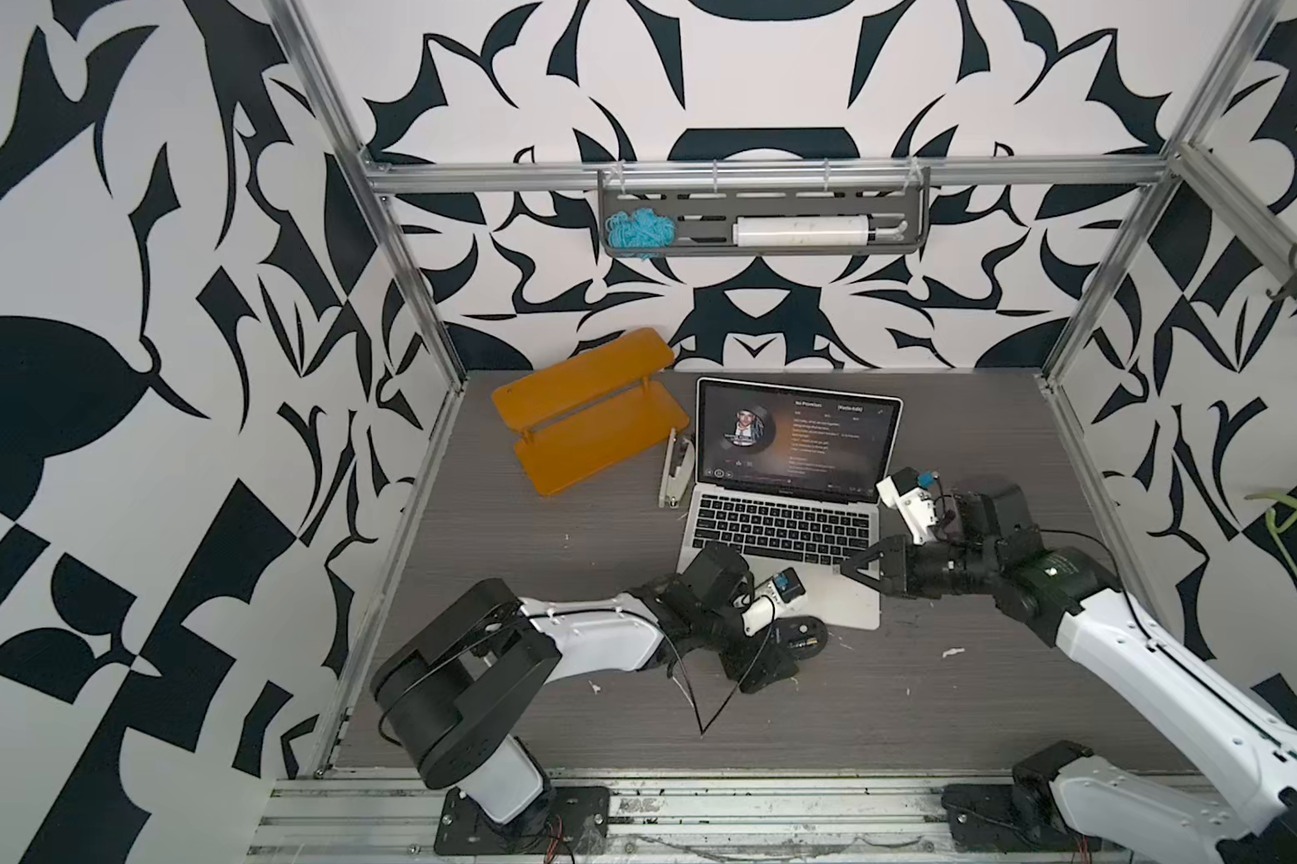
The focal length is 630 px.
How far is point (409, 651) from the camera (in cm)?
47.5
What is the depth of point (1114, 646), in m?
0.507
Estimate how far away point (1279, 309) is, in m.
0.769
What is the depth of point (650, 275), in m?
1.105
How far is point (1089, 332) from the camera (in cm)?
115.8
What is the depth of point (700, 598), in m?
0.701
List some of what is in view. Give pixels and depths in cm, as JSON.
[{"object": "white paper roll", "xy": [837, 234], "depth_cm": 91.5}, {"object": "teal cloth ball", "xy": [644, 232], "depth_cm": 92.2}, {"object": "grey stapler", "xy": [680, 453], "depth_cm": 107.6}, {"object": "green hose", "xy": [1294, 503], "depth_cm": 68.6}]
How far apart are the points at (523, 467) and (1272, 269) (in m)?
1.069
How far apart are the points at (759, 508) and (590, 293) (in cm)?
48.6
